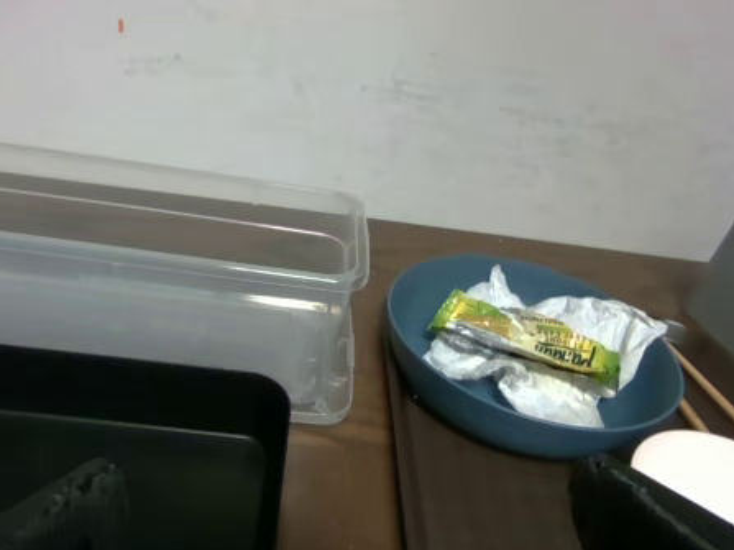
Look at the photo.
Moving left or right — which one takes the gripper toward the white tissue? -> right
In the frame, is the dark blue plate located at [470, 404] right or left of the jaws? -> right
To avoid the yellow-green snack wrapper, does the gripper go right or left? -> left
